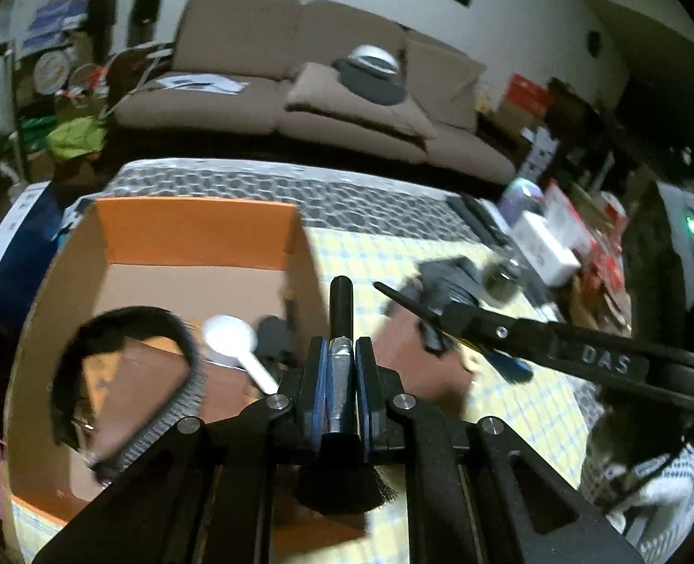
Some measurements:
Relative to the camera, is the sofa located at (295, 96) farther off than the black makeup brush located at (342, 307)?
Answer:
Yes
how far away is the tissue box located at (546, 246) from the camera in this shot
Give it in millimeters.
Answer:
515 mm
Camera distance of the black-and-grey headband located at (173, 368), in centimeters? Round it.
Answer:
20 cm
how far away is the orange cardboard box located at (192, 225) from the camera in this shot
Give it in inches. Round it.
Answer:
11 in
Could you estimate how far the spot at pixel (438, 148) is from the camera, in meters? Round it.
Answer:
1.10 m
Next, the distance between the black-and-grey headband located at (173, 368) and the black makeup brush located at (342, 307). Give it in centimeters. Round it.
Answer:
16 cm
